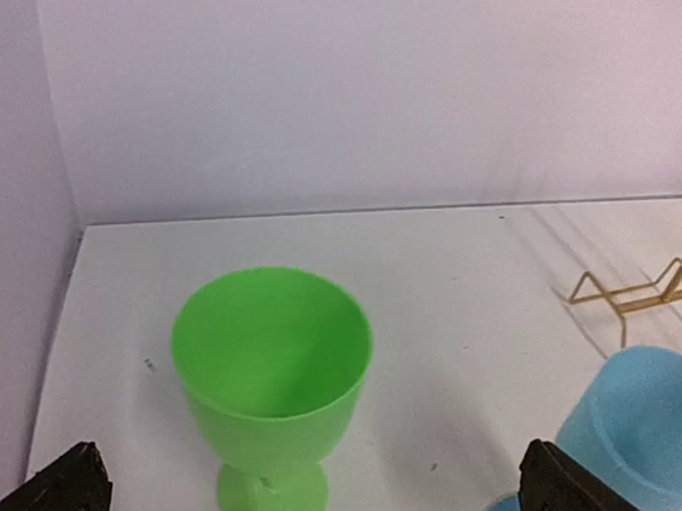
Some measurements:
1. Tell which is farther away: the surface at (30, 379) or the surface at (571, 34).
The surface at (571, 34) is the farther one.
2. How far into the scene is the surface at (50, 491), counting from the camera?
7.0 cm from the camera.
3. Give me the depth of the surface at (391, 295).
Close to 45.9 cm.
